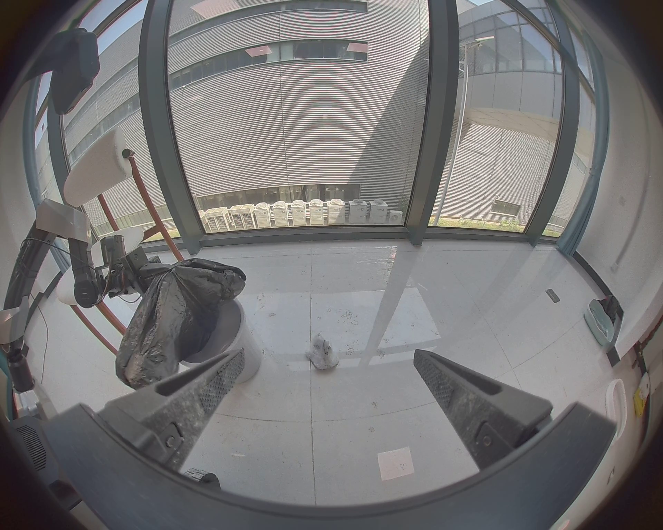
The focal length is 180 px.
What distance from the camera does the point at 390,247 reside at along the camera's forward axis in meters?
1.063

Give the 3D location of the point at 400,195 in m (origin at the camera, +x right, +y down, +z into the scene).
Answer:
(0.442, -0.442, 1.040)

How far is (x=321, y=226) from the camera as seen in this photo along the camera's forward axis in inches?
44.44

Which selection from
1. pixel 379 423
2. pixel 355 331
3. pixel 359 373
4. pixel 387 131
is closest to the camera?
pixel 379 423

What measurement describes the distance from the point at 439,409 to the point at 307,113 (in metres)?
1.338

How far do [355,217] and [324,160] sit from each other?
0.402 metres

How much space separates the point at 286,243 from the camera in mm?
1080

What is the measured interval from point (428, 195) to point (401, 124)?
1.385ft

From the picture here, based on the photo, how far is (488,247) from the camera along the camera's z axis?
110.7 cm

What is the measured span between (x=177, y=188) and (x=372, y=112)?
3.722 feet

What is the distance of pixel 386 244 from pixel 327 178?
537mm

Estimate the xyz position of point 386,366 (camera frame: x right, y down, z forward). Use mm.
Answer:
(191, 350, 541)

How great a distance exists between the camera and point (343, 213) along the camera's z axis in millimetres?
1093

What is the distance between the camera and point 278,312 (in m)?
0.706

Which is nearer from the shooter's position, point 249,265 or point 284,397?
point 284,397

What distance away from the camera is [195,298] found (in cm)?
32.8

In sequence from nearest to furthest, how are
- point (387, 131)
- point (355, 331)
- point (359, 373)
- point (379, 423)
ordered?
point (379, 423) → point (359, 373) → point (355, 331) → point (387, 131)

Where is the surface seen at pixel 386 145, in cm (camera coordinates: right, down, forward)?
(31.0, -65.9, 84.7)

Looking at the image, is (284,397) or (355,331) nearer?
(284,397)

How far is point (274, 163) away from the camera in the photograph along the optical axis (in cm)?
86.6

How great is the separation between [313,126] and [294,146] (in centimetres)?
14.7

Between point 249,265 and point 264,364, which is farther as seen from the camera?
point 249,265

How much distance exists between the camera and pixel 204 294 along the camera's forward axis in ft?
1.103
